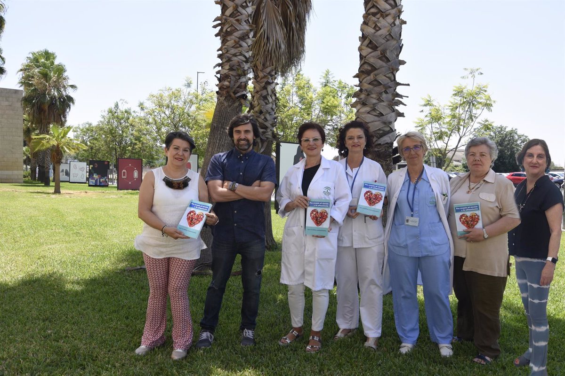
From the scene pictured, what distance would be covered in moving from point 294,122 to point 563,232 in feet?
51.8

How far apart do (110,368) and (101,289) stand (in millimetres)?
2678

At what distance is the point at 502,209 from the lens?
11.9 feet

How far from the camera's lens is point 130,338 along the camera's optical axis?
4.23 meters

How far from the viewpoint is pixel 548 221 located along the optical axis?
3.33 meters

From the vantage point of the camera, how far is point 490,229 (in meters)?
3.60

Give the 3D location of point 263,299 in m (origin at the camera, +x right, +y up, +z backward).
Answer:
(-0.25, -1.50, -5.63)

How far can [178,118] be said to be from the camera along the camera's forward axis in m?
35.6

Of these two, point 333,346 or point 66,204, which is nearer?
point 333,346

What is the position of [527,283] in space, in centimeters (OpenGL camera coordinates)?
(206, -81, -354)

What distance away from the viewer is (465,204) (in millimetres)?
3596

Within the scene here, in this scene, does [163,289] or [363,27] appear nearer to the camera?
[163,289]

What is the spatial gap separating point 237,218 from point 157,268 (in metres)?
0.84

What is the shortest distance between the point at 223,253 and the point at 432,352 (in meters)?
2.15

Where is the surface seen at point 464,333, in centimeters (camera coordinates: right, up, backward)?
(183, -147, -421)

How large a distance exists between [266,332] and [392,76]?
366 cm

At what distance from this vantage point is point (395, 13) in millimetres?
5570

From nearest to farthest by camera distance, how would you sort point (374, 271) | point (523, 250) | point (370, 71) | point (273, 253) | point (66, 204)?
point (523, 250), point (374, 271), point (370, 71), point (273, 253), point (66, 204)

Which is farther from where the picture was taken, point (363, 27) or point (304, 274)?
point (363, 27)

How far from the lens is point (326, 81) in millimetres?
27938

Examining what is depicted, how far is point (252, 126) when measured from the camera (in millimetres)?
4113

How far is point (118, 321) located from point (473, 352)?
3725 mm

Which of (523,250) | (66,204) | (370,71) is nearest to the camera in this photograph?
(523,250)
